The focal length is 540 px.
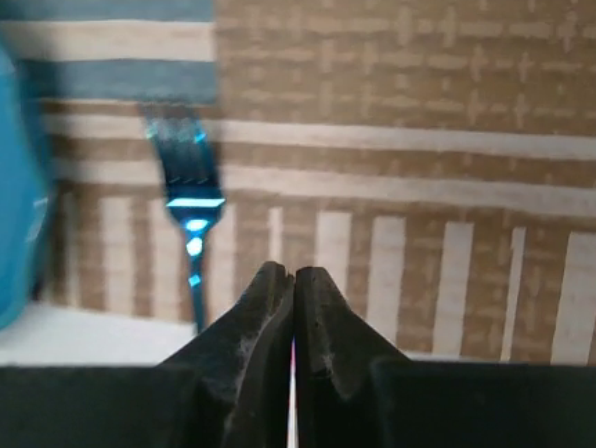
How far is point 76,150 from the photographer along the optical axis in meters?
0.21

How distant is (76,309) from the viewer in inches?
9.37

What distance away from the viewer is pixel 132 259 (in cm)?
22.5

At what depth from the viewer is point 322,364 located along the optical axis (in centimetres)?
8.2

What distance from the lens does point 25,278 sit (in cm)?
21.7

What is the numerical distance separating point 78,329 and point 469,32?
19.7 cm

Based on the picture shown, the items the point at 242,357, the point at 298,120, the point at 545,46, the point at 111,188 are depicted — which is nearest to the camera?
the point at 242,357

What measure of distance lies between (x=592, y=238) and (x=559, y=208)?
15 millimetres

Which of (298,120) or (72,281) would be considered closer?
(298,120)

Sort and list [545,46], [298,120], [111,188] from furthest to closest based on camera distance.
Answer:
[111,188], [298,120], [545,46]

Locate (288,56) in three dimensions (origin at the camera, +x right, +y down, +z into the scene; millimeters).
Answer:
(-4, -57, 187)

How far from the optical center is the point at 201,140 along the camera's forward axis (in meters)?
0.20

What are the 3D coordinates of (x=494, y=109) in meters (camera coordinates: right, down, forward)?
(0.064, -0.037, 0.179)

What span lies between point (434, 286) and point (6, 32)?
0.605ft

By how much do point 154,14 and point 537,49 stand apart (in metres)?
0.13

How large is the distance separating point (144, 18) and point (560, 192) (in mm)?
154

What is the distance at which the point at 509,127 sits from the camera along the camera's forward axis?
180 millimetres

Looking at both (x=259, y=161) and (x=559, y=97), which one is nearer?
(x=559, y=97)

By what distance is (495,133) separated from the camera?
18.1 cm

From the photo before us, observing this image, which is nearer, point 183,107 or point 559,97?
point 559,97

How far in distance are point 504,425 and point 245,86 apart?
0.572 ft

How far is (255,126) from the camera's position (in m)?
0.20

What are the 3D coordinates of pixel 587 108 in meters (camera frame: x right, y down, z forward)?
(0.091, -0.036, 0.173)
